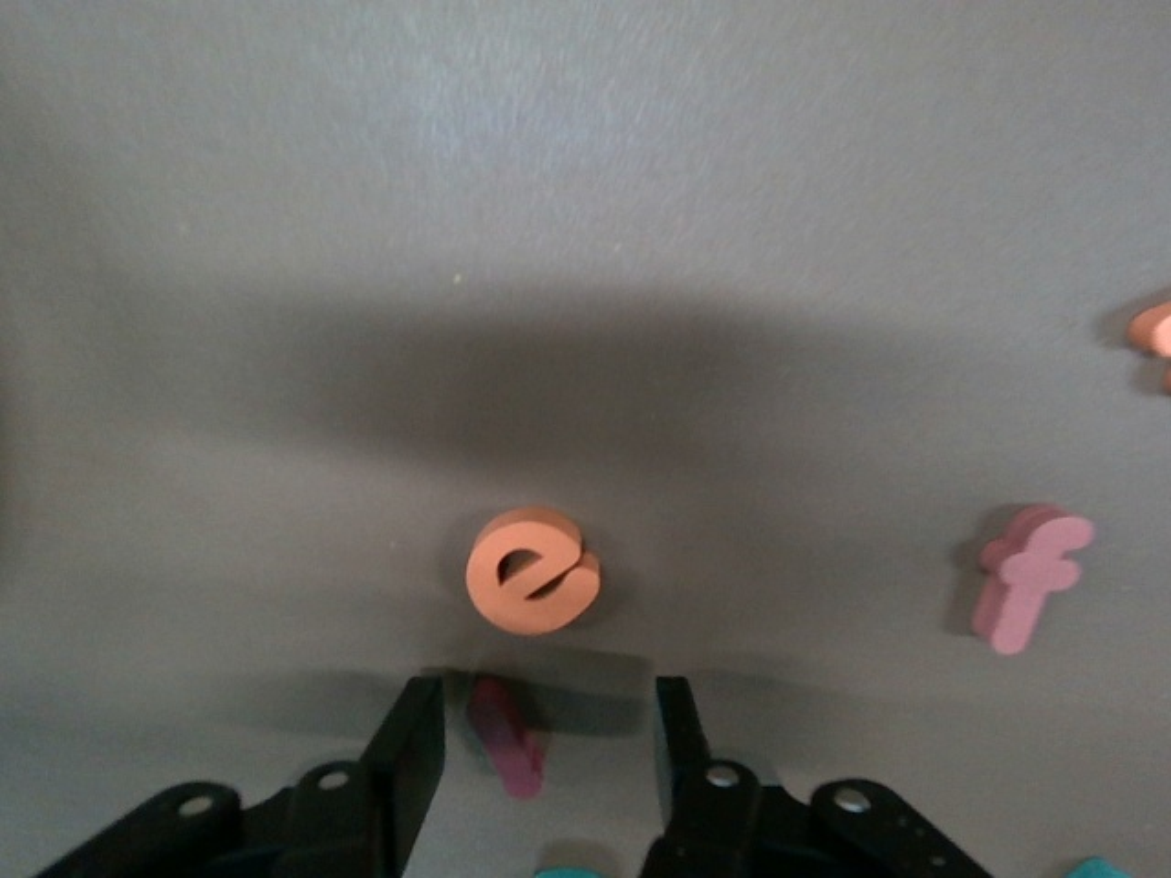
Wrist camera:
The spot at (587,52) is 0.000 m above the table.
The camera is 0.137 m above the table.
